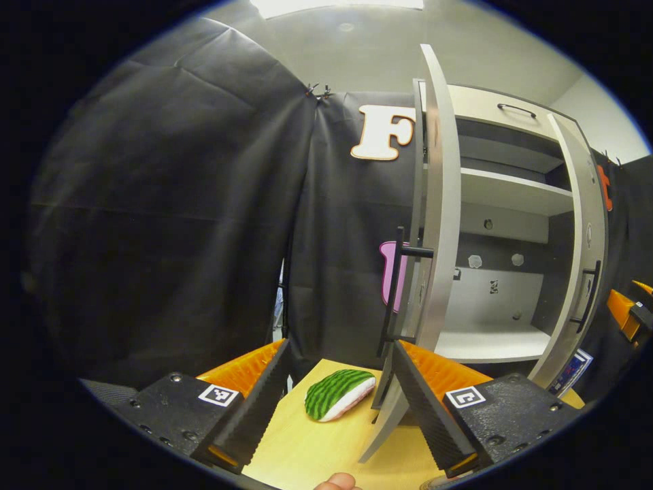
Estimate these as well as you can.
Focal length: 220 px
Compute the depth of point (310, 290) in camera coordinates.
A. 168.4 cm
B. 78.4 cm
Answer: B. 78.4 cm
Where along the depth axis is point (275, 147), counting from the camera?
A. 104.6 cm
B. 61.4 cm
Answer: B. 61.4 cm
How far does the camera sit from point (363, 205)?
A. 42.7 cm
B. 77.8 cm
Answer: B. 77.8 cm
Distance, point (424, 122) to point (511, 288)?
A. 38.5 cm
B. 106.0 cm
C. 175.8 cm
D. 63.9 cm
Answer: D. 63.9 cm
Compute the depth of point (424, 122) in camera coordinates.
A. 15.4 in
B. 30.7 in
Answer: A. 15.4 in
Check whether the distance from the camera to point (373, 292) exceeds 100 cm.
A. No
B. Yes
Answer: A. No
